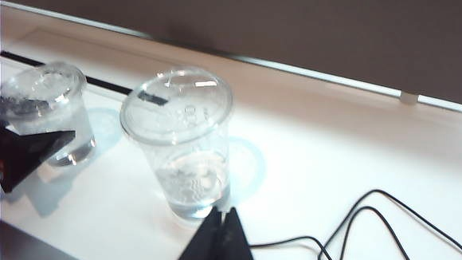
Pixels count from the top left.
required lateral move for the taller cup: Left
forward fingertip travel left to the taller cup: 15.3 centimeters
